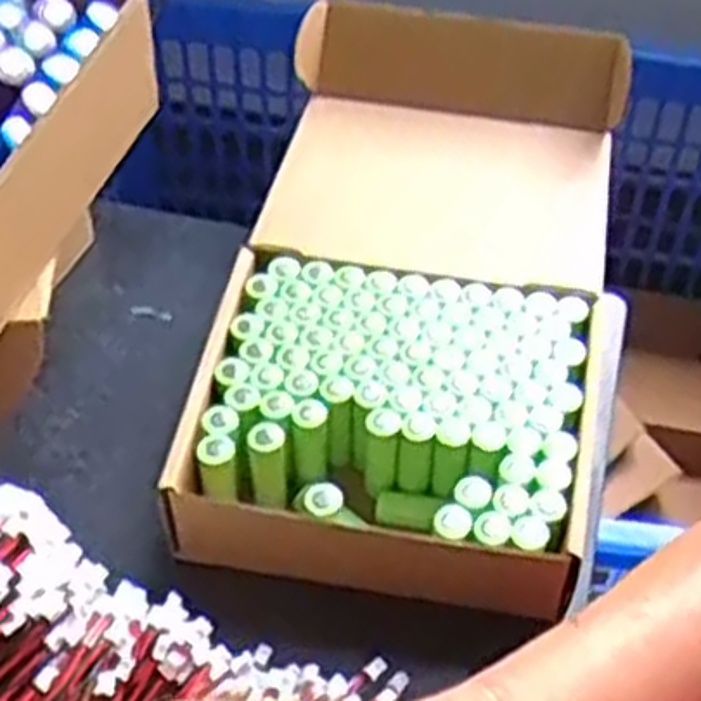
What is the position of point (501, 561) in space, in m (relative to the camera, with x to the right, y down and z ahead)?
(0.056, 0.079, 0.441)

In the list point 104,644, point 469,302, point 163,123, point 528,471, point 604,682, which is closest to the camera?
point 604,682

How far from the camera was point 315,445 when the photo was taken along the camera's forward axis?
50.1cm

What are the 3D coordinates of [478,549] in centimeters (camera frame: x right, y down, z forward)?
(4.8, 7.4, 43.8)

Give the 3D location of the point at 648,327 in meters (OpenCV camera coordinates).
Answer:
(0.394, -0.030, 1.543)

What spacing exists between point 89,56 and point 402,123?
0.201 metres

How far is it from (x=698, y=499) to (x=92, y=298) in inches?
37.69

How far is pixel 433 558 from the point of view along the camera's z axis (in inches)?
17.52

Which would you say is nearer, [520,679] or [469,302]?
[520,679]

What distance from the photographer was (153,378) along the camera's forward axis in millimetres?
561

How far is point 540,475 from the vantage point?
457 mm

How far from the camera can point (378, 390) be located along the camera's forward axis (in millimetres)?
488

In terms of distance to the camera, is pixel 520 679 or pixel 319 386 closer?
pixel 520 679

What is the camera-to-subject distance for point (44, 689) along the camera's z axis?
0.407 meters

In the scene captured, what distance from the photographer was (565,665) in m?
0.305

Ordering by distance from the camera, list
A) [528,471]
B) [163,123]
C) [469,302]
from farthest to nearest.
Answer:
1. [163,123]
2. [469,302]
3. [528,471]

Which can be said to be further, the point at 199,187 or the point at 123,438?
the point at 199,187

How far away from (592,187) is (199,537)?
280mm

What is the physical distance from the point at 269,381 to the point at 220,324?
3.8 cm

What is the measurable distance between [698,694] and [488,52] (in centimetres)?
39.4

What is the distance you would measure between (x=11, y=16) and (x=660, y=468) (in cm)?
100.9

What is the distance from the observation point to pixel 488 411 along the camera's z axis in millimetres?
481

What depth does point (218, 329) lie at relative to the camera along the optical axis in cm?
51.0
